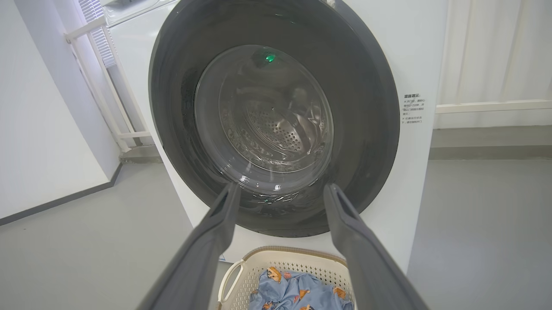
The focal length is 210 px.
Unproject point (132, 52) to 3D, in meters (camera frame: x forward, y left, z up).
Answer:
(0.412, 0.283, 0.208)

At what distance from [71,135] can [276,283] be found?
1.386 m

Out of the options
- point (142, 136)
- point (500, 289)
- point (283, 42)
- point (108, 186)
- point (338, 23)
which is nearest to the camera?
point (338, 23)

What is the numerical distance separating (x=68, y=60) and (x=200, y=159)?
1.463 m

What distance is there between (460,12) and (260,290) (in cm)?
125.5

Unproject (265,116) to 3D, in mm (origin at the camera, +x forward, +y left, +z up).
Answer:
(433, 18, 81)

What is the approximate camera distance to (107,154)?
139.3 centimetres

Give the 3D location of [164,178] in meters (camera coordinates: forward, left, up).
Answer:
(1.260, 0.653, -0.134)

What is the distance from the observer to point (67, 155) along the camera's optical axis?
1168 millimetres

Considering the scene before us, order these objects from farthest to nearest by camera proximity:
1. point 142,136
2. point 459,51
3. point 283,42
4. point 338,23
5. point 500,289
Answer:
point 142,136 → point 459,51 → point 500,289 → point 283,42 → point 338,23

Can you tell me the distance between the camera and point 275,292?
492 millimetres

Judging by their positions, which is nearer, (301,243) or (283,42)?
(283,42)

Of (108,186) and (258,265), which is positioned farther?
(108,186)

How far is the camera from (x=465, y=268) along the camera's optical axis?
0.534 meters

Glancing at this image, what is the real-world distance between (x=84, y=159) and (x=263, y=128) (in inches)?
52.61

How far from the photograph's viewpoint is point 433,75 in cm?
28.3

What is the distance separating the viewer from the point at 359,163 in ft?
1.072

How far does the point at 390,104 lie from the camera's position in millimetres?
268

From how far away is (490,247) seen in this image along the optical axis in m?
0.567

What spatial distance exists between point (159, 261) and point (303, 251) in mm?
531

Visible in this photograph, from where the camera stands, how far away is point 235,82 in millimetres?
400

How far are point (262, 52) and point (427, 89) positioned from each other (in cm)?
25.1

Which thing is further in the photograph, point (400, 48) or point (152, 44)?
point (152, 44)
